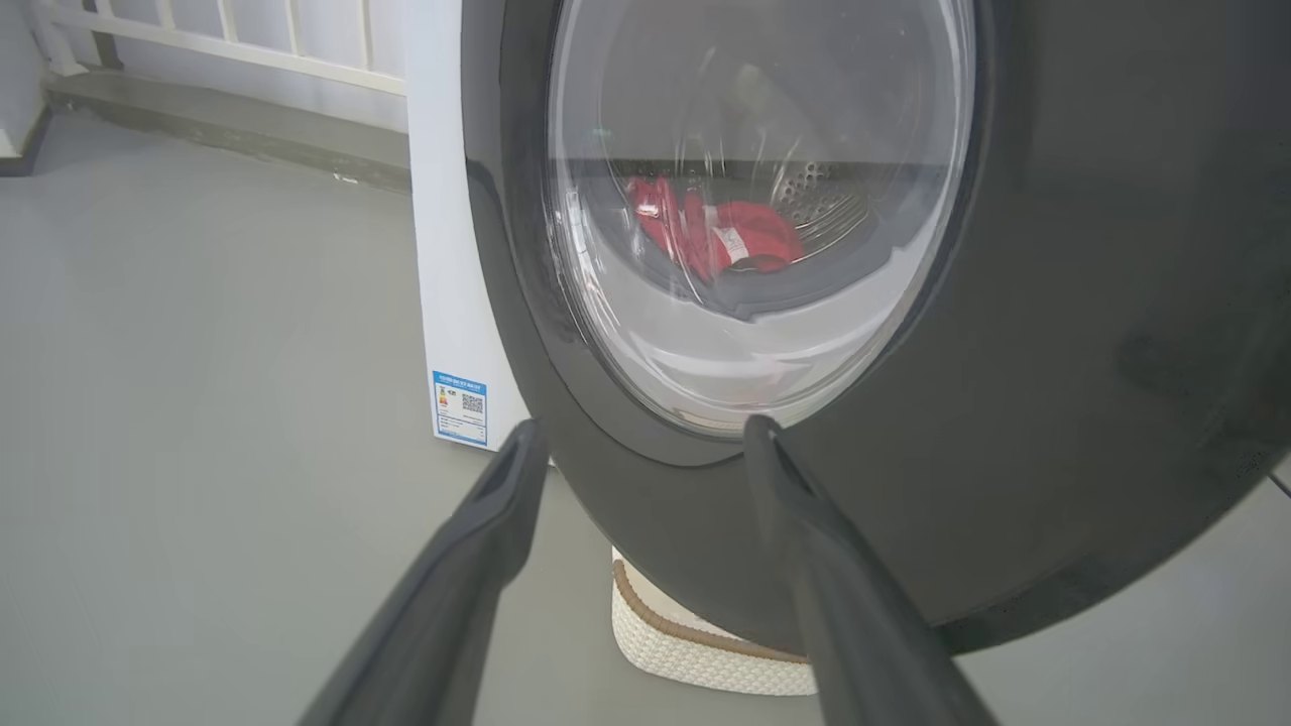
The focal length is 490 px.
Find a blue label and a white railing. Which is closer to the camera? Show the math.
Blue label: pixel (461, 408), depth ~ 60.7 cm
White railing: pixel (253, 40), depth ~ 101.2 cm
Comparison: 60.7 < 101.2
Closer to the camera: blue label
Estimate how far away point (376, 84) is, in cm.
102.9
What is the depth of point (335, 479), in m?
0.547
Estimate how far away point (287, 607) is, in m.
0.444
